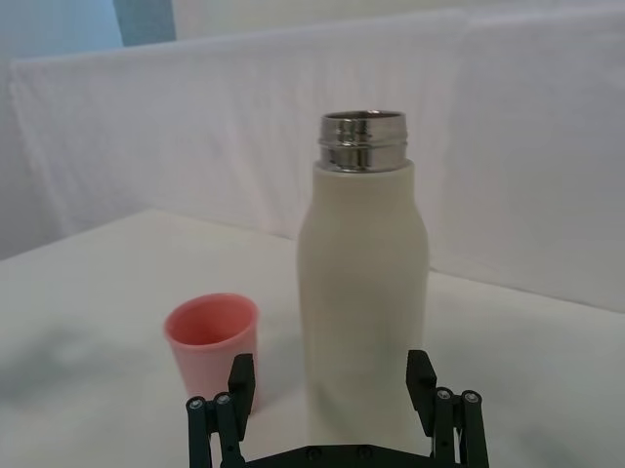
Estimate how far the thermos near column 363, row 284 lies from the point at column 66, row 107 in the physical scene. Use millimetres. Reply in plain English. The point at column 66, row 107 and the thermos near column 363, row 284 sit about 907 mm from each other.
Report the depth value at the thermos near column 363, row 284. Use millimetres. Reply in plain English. The thermos near column 363, row 284 has a depth from the camera of 183 mm.
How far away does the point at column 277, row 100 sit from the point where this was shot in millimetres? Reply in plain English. The range from the camera to the point at column 277, row 100 is 527 mm.
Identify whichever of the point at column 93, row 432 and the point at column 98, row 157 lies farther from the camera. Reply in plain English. Depth comparison of the point at column 93, row 432 and the point at column 98, row 157: the farther is the point at column 98, row 157.
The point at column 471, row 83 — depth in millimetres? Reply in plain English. The range from the camera to the point at column 471, row 83 is 389 mm.
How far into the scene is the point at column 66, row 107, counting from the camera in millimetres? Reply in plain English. Along the camera's viewing axis, the point at column 66, row 107 is 825 mm out.
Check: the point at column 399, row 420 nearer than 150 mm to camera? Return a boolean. False
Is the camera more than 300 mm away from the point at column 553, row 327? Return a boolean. True
